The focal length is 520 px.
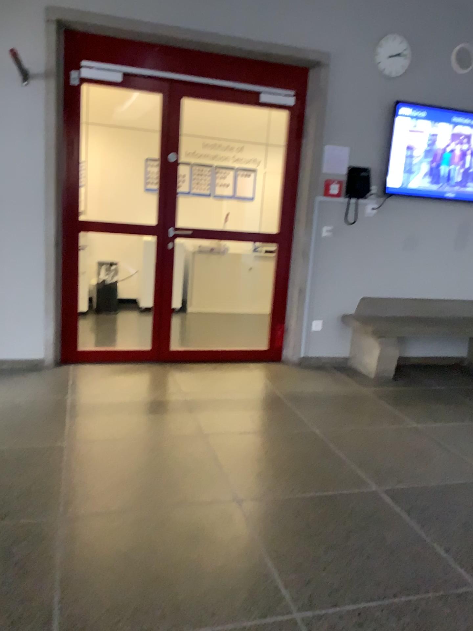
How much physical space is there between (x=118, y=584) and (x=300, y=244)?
10.1ft

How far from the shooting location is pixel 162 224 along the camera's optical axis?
4031 mm

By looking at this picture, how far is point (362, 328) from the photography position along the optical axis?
4297mm

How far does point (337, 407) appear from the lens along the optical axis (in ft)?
11.4

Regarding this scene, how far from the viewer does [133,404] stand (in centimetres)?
326

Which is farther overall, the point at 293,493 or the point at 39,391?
the point at 39,391

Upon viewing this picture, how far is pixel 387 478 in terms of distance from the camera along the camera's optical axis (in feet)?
8.36

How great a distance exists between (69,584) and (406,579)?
3.76 feet

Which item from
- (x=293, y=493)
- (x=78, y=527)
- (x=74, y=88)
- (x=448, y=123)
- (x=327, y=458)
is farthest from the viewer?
(x=448, y=123)

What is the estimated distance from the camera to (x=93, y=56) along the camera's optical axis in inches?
144

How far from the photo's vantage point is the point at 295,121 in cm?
413

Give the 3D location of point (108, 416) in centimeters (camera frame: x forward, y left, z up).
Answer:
(304, 74, -63)

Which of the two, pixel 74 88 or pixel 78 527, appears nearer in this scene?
pixel 78 527

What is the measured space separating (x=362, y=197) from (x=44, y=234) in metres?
2.51

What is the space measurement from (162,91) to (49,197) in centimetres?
114

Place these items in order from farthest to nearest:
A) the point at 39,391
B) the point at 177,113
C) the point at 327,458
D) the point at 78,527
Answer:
1. the point at 177,113
2. the point at 39,391
3. the point at 327,458
4. the point at 78,527

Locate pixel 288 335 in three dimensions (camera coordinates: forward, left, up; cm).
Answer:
(443, -45, -23)

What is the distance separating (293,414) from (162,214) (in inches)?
72.0

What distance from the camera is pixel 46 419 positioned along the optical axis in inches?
115

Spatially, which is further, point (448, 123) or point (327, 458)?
point (448, 123)

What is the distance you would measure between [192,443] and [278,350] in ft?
5.94

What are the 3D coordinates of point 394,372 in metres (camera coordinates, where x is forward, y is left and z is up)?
(4.23, -1.29, -0.52)

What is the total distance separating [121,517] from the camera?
206 cm
